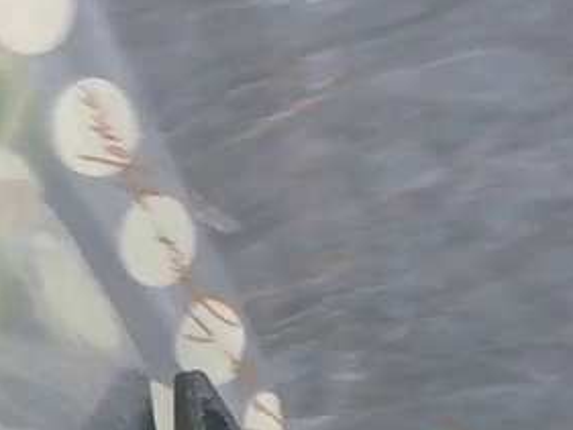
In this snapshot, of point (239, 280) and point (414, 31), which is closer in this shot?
point (239, 280)

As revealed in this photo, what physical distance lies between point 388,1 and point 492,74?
6.4 centimetres

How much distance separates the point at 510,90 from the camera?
44.6 centimetres

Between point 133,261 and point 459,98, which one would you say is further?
point 459,98

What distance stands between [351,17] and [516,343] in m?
0.180

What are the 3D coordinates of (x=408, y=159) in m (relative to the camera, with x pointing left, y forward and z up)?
(-0.056, 0.428, 0.025)

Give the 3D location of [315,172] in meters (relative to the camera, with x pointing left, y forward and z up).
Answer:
(-0.012, 0.422, 0.019)

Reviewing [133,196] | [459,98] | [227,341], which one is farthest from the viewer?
[459,98]

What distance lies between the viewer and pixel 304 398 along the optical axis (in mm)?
378

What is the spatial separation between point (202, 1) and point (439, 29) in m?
0.119

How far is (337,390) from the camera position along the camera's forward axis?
1.250 ft

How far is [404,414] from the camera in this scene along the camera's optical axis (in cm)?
37.9

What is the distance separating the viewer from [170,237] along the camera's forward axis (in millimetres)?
404

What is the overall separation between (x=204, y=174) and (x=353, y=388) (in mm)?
121

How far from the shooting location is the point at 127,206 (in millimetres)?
410

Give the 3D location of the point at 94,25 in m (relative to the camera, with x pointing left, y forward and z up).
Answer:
(0.098, 0.448, 0.096)

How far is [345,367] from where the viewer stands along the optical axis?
1.264 feet

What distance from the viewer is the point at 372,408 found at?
379 millimetres

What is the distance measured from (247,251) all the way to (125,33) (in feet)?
0.436

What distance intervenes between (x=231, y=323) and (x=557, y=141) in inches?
6.97

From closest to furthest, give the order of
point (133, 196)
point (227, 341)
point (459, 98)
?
point (227, 341)
point (133, 196)
point (459, 98)

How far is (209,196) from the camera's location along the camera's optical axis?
414mm
